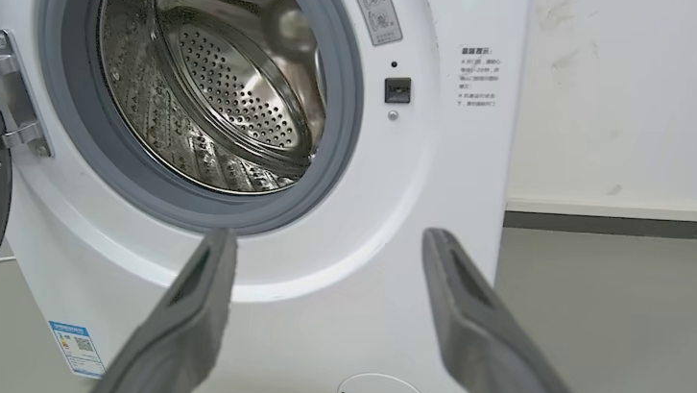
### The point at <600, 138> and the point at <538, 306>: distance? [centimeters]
approx. 36.3 cm

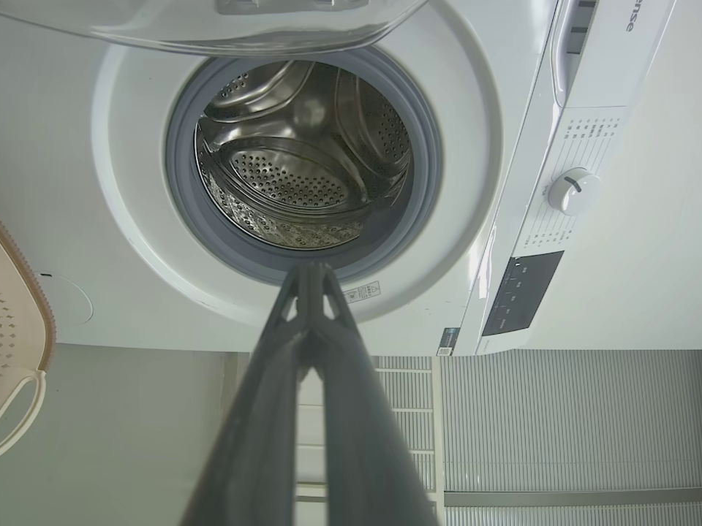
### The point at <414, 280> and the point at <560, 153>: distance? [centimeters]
approx. 23.8 cm

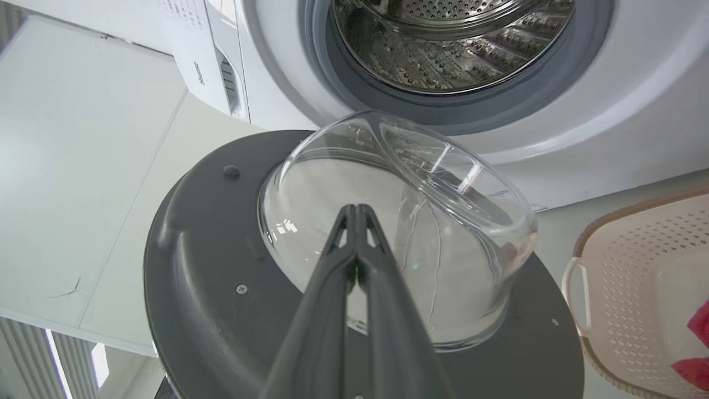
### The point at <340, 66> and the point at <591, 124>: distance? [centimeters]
approx. 37.3 cm

